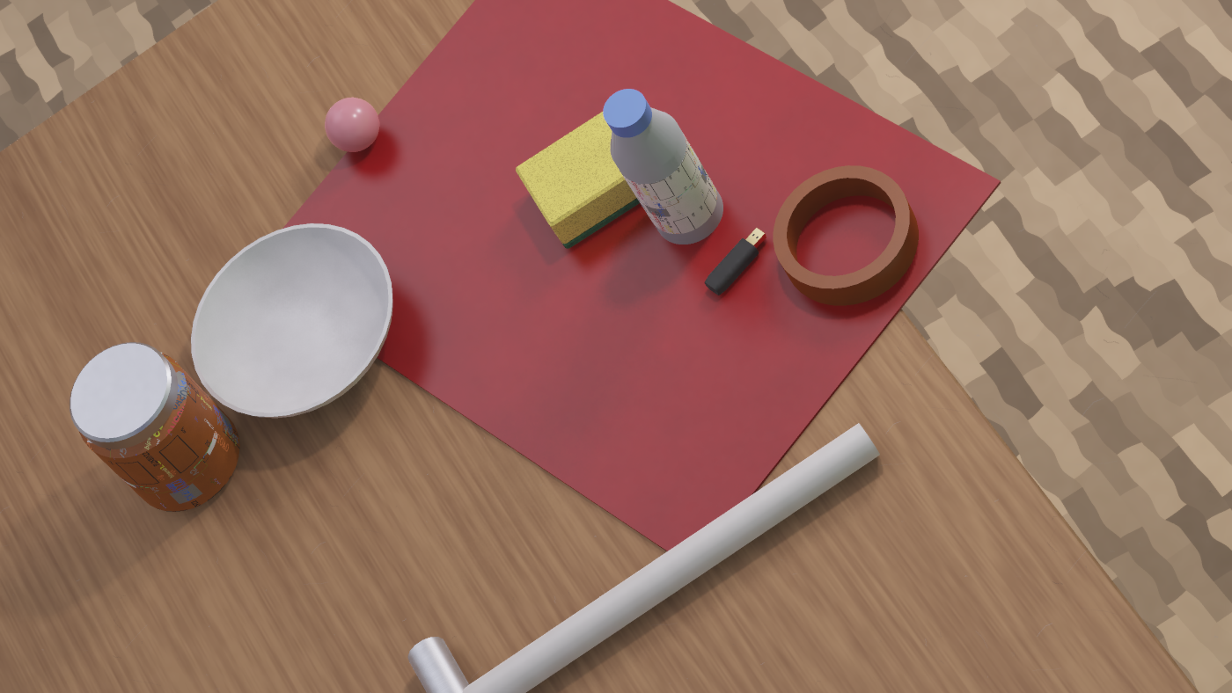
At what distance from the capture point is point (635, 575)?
215.6cm

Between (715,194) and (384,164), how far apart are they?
27.2 centimetres

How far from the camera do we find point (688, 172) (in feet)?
7.328

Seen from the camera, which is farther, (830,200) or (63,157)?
(63,157)

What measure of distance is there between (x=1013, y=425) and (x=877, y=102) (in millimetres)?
386

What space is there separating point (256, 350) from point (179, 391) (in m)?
0.119

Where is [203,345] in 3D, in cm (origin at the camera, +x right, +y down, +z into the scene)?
(-29.3, -0.1, 235.2)

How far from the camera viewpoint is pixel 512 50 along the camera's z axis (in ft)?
7.947

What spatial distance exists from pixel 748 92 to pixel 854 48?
89.7 centimetres

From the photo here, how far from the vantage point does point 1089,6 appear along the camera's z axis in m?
3.147

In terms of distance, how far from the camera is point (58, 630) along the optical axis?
231.5 centimetres

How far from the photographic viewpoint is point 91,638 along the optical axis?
90.66 inches

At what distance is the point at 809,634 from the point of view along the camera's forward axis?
2.122 metres

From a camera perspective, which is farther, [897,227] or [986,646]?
[897,227]

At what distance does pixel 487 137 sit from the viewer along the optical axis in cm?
239.2

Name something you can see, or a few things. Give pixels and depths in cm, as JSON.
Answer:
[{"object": "bottle", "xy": [662, 169], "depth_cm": 221.1}, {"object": "bowl", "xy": [292, 321], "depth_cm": 236.7}]

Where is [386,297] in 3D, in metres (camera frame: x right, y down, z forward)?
(-0.161, -0.034, 2.323)

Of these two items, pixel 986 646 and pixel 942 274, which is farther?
pixel 942 274
